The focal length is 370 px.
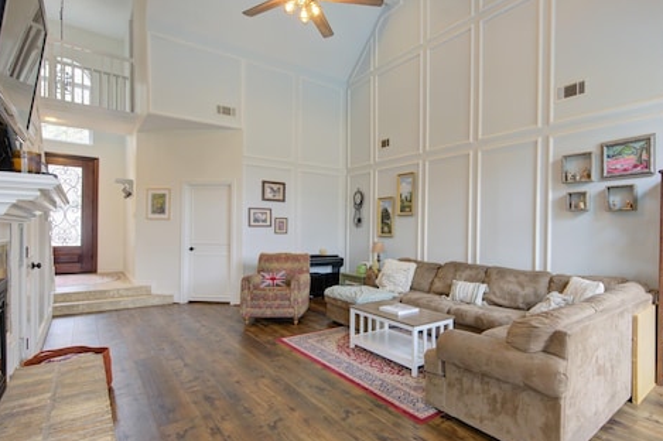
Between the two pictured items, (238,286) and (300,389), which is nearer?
(300,389)

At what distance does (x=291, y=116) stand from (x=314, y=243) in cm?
240

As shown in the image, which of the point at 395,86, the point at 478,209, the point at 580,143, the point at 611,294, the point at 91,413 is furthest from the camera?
the point at 395,86

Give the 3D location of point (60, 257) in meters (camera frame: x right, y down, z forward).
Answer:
(-5.30, 0.76, 8.07)

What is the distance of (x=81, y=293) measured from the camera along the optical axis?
6096 millimetres

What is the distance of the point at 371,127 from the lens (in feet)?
22.0

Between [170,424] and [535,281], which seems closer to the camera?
[170,424]

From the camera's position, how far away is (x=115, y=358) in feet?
12.9

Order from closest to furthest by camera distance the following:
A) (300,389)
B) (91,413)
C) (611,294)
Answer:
(91,413), (611,294), (300,389)

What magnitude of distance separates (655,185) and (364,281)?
13.2ft

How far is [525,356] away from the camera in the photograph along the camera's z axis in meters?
1.93

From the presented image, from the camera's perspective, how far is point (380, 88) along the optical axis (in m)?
6.51

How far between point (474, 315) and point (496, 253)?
3.83 feet

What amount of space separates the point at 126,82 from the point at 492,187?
641cm

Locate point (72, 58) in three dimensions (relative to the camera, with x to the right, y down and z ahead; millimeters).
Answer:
(-4691, -2983, 7582)

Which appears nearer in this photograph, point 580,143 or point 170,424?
point 170,424

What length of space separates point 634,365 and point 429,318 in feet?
5.41

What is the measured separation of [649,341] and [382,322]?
2.65 metres

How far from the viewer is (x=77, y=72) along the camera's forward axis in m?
7.66

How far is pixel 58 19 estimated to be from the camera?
7.88 meters

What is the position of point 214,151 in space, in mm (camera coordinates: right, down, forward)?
(-1921, -1153, 6585)

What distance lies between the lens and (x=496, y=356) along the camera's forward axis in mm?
2047

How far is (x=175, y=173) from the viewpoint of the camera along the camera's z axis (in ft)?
21.9
